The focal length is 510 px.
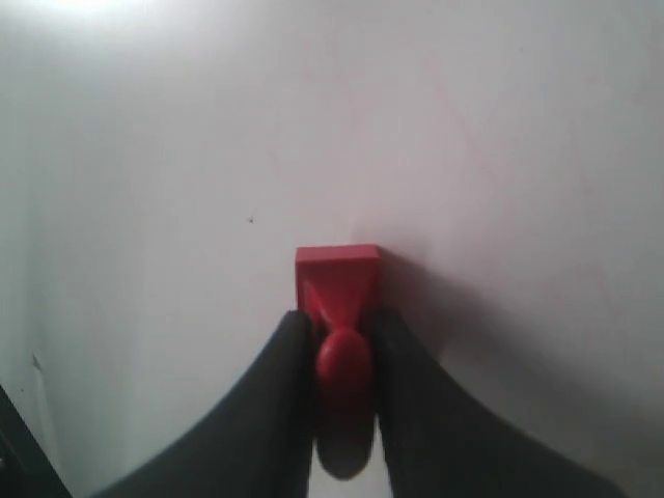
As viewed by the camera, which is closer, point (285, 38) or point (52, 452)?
point (285, 38)

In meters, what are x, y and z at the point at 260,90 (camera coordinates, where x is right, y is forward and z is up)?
(-0.021, 0.157, 0.042)

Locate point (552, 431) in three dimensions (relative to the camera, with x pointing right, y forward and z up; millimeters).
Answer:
(47, 109, -43)

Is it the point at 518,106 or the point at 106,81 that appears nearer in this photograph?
the point at 518,106

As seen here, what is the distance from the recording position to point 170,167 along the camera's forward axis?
0.19m

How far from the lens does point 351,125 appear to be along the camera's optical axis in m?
0.14

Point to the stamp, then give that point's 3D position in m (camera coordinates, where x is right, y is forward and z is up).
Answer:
(337, 279), at (0.002, 0.114, -0.012)

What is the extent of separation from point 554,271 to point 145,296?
0.17 metres

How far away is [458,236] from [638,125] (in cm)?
4.2

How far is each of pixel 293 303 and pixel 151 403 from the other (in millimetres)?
107

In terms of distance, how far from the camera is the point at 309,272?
0.12 metres

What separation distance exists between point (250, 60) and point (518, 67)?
8.4 cm

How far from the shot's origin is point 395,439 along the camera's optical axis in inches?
3.40

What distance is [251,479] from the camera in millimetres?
64

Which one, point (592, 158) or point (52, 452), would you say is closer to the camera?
point (592, 158)

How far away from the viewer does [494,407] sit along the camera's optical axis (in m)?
0.12

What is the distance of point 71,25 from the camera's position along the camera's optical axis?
0.24 metres

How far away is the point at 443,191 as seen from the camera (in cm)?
12.0
